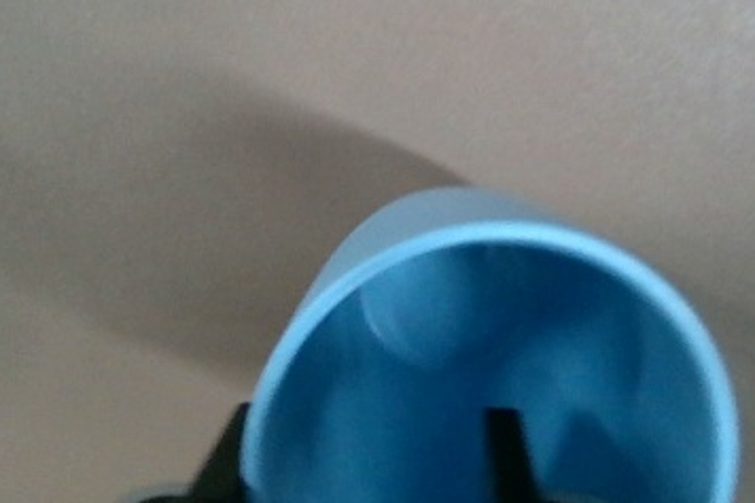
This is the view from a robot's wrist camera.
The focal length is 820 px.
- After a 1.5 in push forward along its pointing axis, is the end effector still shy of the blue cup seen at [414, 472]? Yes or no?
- no
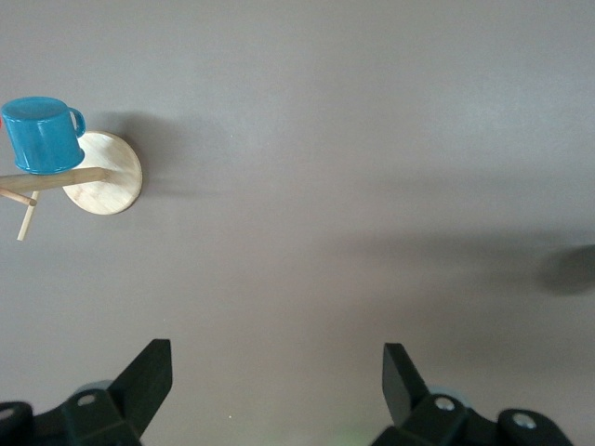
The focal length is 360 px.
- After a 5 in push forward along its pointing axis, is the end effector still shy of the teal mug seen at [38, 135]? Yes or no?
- yes
